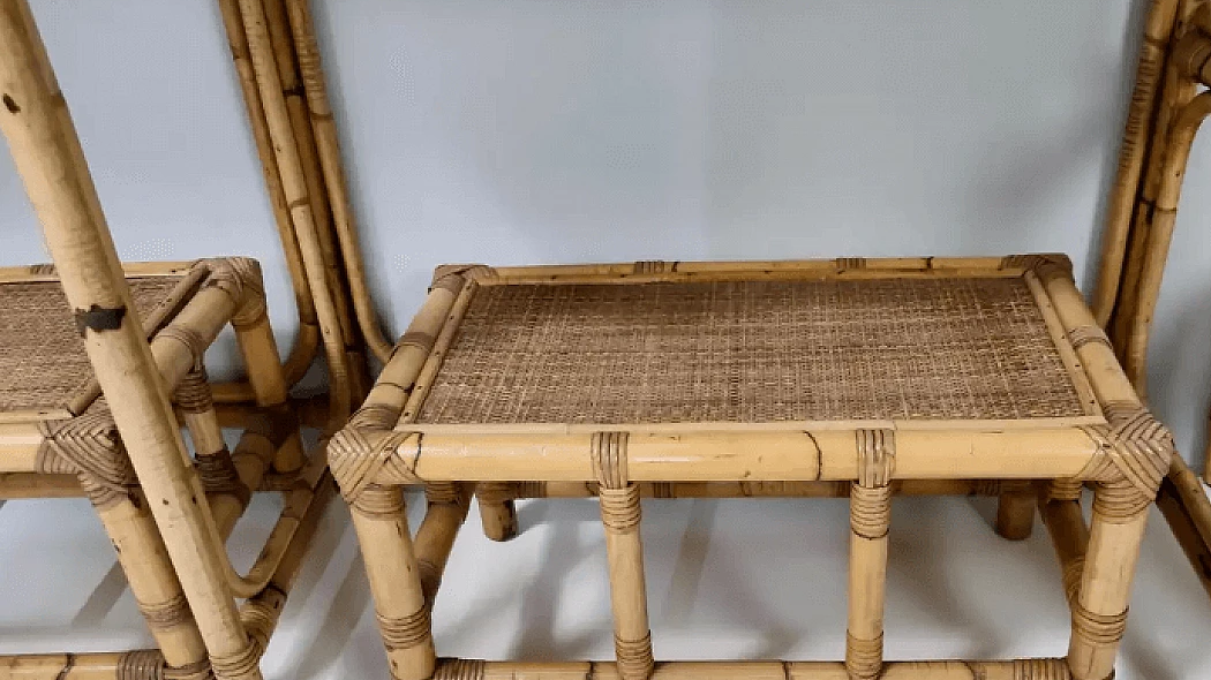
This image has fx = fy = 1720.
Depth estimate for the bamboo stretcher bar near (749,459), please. Around 1193 mm.
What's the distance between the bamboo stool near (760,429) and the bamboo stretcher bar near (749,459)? Around 25 mm.
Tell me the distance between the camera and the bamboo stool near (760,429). Around 1204 mm.
